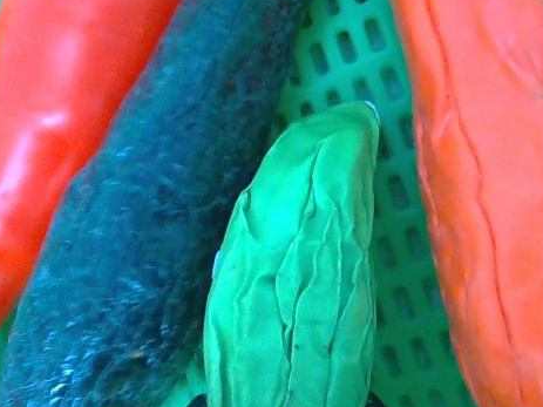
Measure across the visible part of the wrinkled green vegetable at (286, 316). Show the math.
Real size ≈ 2.9 cm
Edges: (207, 315), (374, 318)
Size in pixels = √((374 - 207)² + (318 - 315)²) = 167 px
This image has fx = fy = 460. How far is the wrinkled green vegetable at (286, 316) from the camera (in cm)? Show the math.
Depth = focal length · real size / size in pixels = 460 · 2.9 / 167 = 8.0 cm
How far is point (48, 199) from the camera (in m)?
0.105
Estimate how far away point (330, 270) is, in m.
0.076
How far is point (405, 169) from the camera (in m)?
0.100
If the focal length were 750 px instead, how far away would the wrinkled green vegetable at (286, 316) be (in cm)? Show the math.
Depth = focal length · real size / size in pixels = 750 · 2.9 / 167 = 13.0 cm
